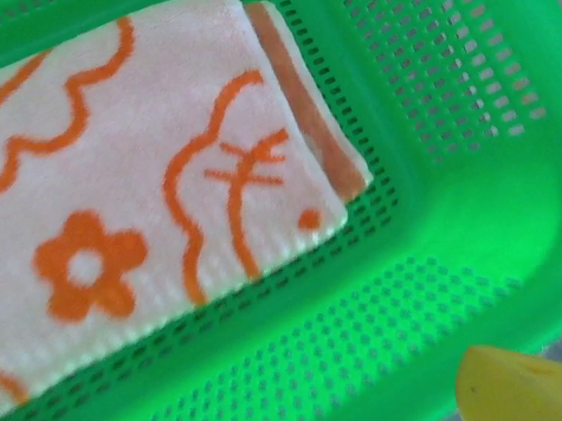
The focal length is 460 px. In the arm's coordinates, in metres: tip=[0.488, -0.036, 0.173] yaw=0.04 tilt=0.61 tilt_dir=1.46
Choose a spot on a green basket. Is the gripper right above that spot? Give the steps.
Green basket: at (456, 213)
Going straight down, the gripper lands at: (197, 310)
Error right in the image ≈ 0.132 m
Error up in the image ≈ 0.047 m
Image right, in the arm's axes = (cos(yaw), sin(yaw)) = (cos(0.04), sin(0.04)) = (0.999, 0.040)
Image up, in the arm's axes = (-sin(yaw), cos(yaw)) = (-0.040, 0.999)
Move = error right * image right + error up * image up = 0.132 * (0.999, 0.040) + 0.047 * (-0.040, 0.999) = (0.130, 0.052) m
Target = tip + move = (0.488, -0.036) + (0.130, 0.052) = (0.618, 0.016) m
Length of the move = sqrt(0.130^2 + 0.052^2) = 0.140 m
Lined up (within 0.02 m)? 0.140 >= 0.02, so no
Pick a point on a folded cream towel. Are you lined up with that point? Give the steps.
Folded cream towel: at (78, 213)
Going straight down, the gripper lands at: (197, 310)
Error right in the image ≈ -0.053 m
Error up in the image ≈ 0.044 m
Image right, in the arm's axes = (cos(yaw), sin(yaw)) = (cos(0.04), sin(0.04)) = (0.999, 0.040)
Image up, in the arm's axes = (-sin(yaw), cos(yaw)) = (-0.040, 0.999)
Move = error right * image right + error up * image up = -0.053 * (0.999, 0.040) + 0.044 * (-0.040, 0.999) = (-0.055, 0.042) m
Target = tip + move = (0.488, -0.036) + (-0.055, 0.042) = (0.433, 0.006) m
Length of the move = sqrt((-0.055)^2 + 0.042^2) = 0.069 m
Lined up (within 0.02 m)? 0.069 >= 0.02, so no
